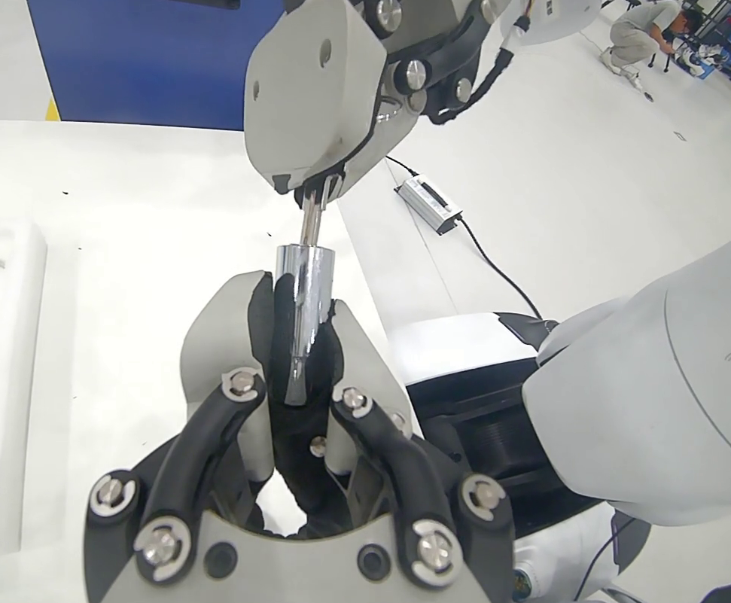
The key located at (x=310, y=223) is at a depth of 12.3 cm.
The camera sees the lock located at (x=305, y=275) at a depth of 11.3 cm.
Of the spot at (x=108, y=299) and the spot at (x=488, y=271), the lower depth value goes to the spot at (x=108, y=299).
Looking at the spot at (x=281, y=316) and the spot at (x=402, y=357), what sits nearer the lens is the spot at (x=281, y=316).
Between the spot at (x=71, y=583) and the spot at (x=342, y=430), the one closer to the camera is the spot at (x=342, y=430).
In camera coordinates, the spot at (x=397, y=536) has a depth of 6.2 cm.
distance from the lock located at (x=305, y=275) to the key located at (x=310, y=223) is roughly 2.1 cm
